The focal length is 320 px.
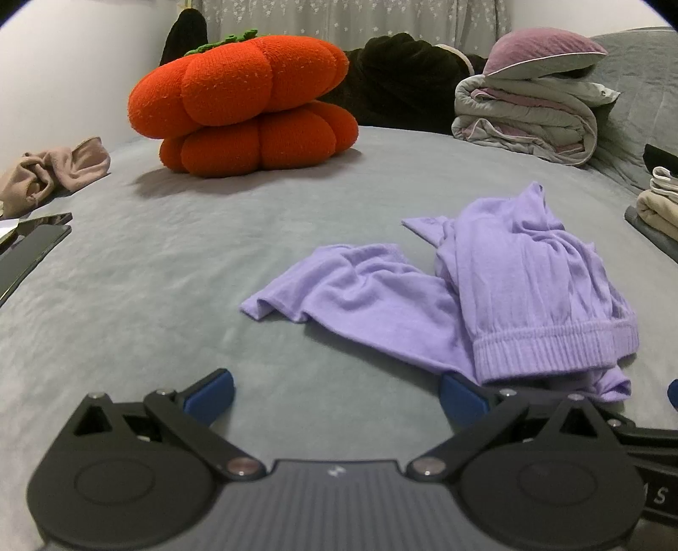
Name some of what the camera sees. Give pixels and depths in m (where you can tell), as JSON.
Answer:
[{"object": "orange pumpkin cushion", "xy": [241, 101], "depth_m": 0.343}, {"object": "crumpled lilac garment", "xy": [487, 292], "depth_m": 0.150}, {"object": "grey bed cover", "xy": [211, 254], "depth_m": 0.249}, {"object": "beige cloth", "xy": [51, 169]}, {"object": "phone", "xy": [30, 250]}]

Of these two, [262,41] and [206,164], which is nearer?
[262,41]

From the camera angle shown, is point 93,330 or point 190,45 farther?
point 190,45

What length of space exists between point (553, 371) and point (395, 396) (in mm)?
78

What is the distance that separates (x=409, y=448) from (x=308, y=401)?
1.99 inches

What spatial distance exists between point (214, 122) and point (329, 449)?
0.432 m

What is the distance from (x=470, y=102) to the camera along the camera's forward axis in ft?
2.540

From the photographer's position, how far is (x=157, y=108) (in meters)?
0.327

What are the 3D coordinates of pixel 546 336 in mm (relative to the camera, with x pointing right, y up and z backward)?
(101, -19, -126)

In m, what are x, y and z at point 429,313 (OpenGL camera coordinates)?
(0.053, -0.009, -0.174)

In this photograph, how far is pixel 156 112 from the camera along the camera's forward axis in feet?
1.086

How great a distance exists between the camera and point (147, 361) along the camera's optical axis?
15.1 cm

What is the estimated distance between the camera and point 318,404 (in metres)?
0.138

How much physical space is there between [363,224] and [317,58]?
0.279 m

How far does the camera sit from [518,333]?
0.133 meters

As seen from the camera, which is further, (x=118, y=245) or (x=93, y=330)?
(x=118, y=245)

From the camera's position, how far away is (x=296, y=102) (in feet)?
1.338

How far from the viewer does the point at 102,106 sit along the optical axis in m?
1.439
